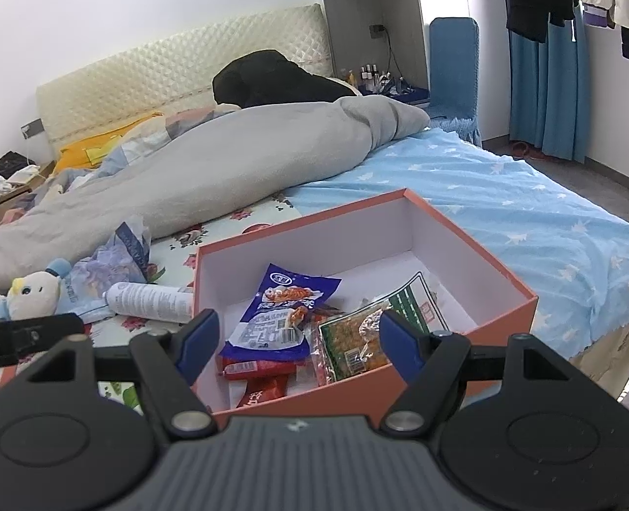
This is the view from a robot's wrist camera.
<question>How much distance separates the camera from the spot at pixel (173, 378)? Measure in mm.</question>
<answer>The camera is 70 millimetres from the spot at pixel (173, 378).</answer>
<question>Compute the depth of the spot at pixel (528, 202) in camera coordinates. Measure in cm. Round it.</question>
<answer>Somewhere near 66 centimetres.</answer>
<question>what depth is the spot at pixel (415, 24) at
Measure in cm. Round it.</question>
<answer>The depth is 169 centimetres.</answer>
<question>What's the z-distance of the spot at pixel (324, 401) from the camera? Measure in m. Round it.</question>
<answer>Somewhere near 0.29 metres.</answer>
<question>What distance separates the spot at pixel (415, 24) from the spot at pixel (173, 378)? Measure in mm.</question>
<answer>~2168 millimetres</answer>
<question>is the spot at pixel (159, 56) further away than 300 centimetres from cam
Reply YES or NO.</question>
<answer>NO.</answer>
